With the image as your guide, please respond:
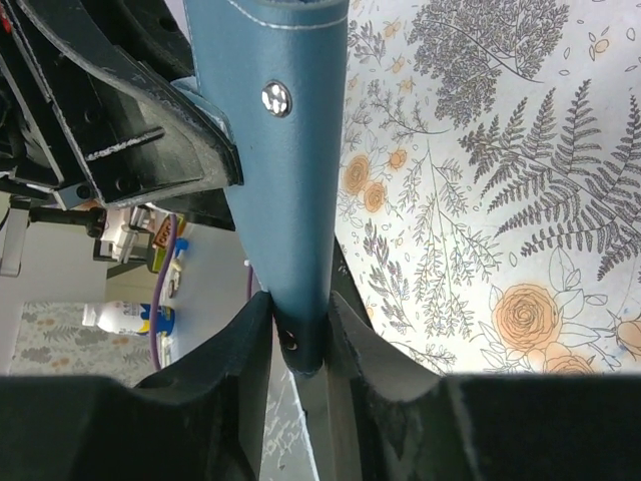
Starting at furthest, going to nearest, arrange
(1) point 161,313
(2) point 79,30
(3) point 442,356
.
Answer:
(1) point 161,313, (3) point 442,356, (2) point 79,30

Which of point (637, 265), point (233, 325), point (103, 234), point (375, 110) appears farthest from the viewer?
point (103, 234)

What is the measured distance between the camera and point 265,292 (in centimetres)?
13.7

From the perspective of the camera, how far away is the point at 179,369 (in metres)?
0.079

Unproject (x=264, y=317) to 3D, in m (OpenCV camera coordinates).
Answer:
(-0.015, 0.021, 0.118)

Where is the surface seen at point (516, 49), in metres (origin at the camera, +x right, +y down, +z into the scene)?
(0.131, -0.129, 0.298)

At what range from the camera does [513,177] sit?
0.281 m

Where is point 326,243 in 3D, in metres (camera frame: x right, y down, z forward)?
(0.001, 0.001, 0.111)

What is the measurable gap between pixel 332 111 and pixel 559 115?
23.0 centimetres

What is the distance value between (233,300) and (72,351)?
1846mm

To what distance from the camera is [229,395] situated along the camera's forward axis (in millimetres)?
66

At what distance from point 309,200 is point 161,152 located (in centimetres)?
9.3

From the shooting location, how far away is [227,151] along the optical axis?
0.460ft

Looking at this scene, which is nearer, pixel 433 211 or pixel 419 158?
pixel 433 211

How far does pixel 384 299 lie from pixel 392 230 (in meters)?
0.057

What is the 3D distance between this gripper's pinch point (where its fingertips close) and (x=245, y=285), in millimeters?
447

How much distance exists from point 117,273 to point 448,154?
8.406 feet

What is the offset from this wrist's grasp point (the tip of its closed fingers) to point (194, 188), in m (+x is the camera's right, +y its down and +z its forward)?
(-0.039, -0.039, 0.011)

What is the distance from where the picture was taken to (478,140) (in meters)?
0.310

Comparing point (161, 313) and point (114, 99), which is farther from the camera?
point (161, 313)

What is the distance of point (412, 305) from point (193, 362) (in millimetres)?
268

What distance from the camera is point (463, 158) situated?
31.8 centimetres

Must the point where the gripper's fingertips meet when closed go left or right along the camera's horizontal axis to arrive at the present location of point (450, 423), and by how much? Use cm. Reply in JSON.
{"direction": "right", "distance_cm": 1.8}

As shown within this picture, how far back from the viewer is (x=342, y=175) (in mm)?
444

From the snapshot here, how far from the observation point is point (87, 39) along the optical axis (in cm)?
15.8

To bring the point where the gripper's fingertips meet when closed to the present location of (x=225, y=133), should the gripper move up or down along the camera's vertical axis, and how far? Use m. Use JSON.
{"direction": "up", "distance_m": 0.055}

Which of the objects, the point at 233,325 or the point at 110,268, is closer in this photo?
the point at 233,325
